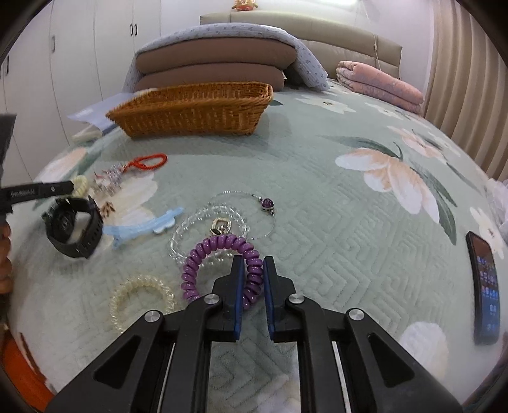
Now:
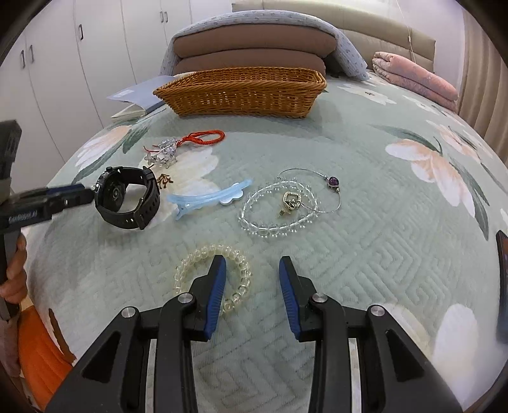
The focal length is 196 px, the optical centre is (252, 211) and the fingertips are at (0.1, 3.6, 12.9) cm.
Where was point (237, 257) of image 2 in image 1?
[162, 288]
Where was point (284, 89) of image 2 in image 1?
[228, 107]
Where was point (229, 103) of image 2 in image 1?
[175, 123]
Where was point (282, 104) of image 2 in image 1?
[226, 121]
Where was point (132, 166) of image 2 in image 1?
[79, 195]
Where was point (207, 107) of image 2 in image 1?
[156, 128]
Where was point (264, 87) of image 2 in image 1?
[208, 105]
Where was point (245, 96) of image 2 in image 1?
[190, 116]
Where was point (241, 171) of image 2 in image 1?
[177, 197]
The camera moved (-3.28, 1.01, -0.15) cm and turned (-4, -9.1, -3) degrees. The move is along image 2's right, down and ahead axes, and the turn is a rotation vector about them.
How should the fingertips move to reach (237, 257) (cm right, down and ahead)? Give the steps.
In image 1: (162, 288)
Lens distortion: too large to triangulate
Estimated depth: about 12.9 cm
Right of the camera = (x - centre x) * depth / focal length = (237 - 252) * 12.9 / 196 = -1.0 cm
Down from the camera = (y - centre y) * depth / focal length = (257 - 211) * 12.9 / 196 = 3.0 cm
Offset = (right, down, depth) - fingertips = (-1.0, 3.0, 12.9) - (0.1, 3.6, 12.9) = (-1.1, -0.6, 0.0) cm
Between the fingers? yes
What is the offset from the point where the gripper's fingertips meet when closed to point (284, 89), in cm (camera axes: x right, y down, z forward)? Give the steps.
In image 1: (228, 107)
Lens distortion: too large to triangulate
Estimated depth: about 22.3 cm
Right of the camera: about 4.3 cm
Down from the camera: about -16.4 cm
Offset = (right, down, depth) - fingertips = (4.3, -16.4, 22.3) - (0.1, 3.6, 12.9) = (4.2, -20.0, 9.4) cm
Between the fingers? no
